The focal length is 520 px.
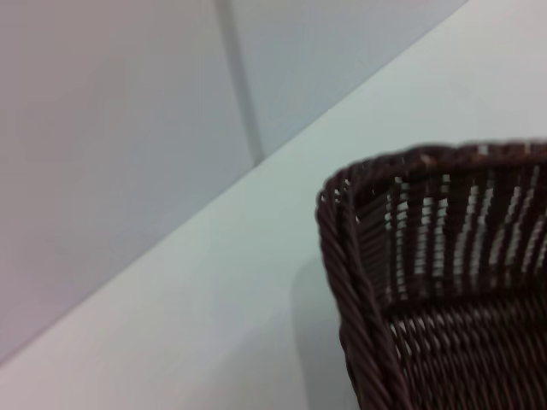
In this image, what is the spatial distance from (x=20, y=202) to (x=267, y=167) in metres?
0.234

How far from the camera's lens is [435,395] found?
0.361 meters

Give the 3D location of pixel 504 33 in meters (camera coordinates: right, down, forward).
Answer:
(0.261, -0.192, 0.580)

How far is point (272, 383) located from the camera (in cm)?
37.8

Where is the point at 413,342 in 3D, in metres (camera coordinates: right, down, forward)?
(0.107, 0.099, 0.385)

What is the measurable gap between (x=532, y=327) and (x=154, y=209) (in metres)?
0.307

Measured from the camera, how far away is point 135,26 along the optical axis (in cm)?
32.7

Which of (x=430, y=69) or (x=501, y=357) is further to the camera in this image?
(x=430, y=69)

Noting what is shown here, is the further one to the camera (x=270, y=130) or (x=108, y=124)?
(x=270, y=130)

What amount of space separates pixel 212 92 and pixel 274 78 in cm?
6.9

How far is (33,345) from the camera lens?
17.13 inches

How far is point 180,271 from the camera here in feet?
1.491

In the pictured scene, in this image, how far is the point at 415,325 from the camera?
0.394 m

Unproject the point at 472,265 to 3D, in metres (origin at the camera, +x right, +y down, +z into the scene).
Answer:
(0.156, 0.044, 0.401)

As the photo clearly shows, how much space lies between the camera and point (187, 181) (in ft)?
1.473

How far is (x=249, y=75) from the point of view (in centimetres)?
42.3

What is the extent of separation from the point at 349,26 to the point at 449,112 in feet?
0.432

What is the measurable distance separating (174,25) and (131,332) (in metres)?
0.244

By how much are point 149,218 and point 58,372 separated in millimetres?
142

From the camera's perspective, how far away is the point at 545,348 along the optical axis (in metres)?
0.376
